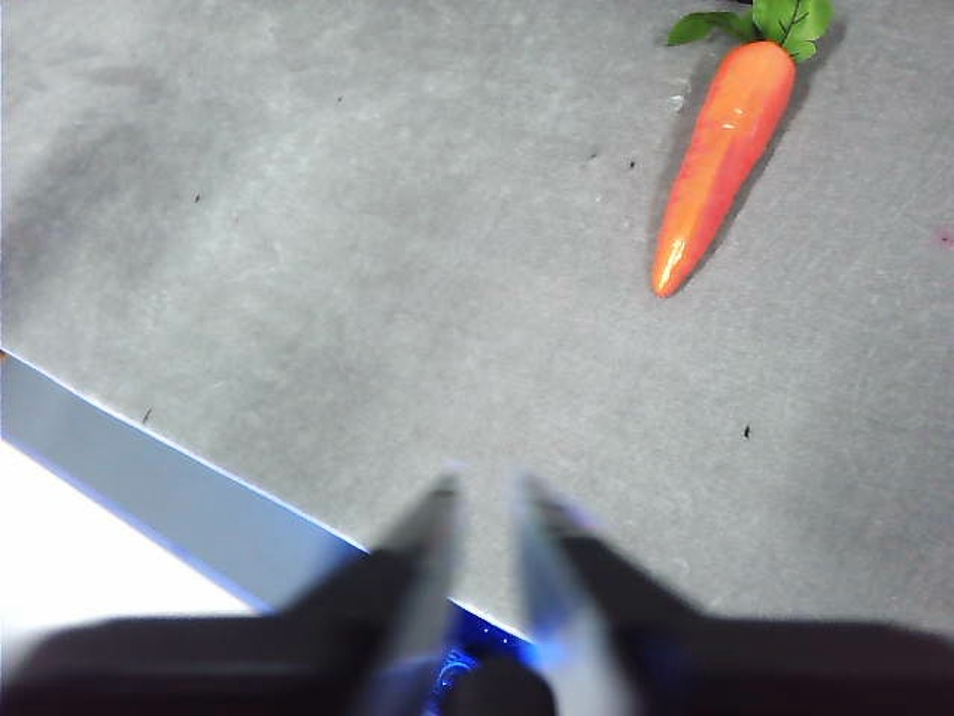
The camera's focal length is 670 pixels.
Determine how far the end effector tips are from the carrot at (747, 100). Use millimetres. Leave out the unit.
288
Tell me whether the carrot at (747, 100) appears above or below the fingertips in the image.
above
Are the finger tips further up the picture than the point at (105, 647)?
yes
